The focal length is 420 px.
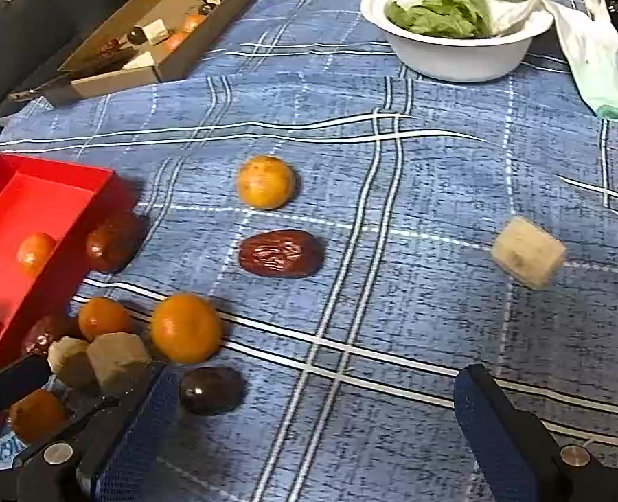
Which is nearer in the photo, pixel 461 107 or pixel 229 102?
pixel 461 107

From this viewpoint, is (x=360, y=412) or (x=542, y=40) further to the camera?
(x=542, y=40)

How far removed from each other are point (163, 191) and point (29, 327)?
13.8 centimetres

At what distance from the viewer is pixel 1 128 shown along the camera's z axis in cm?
95.3

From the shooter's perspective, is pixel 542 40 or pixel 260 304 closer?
pixel 260 304

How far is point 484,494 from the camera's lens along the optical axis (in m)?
0.144

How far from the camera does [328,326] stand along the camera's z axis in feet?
0.684

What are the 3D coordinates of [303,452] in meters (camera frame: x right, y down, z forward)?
(-0.003, 0.091, 0.175)

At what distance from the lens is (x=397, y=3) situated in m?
0.309

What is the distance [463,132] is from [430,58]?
0.227ft

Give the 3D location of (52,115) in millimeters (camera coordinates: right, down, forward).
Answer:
(-311, -164, 424)

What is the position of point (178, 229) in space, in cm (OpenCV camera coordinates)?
(-8.8, -1.5, 27.5)

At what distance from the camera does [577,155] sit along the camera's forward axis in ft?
0.741

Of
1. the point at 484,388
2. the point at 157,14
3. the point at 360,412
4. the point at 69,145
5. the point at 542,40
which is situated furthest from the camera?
the point at 157,14

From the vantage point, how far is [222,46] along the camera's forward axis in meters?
0.419

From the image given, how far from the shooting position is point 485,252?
0.209 meters

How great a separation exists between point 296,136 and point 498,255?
0.165m

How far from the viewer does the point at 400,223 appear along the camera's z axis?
231mm

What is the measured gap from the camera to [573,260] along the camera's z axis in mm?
187

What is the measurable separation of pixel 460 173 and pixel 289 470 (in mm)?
184

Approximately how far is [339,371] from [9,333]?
0.209m

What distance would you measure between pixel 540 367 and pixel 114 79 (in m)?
0.438

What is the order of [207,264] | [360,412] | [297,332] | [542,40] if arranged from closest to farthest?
1. [360,412]
2. [297,332]
3. [207,264]
4. [542,40]
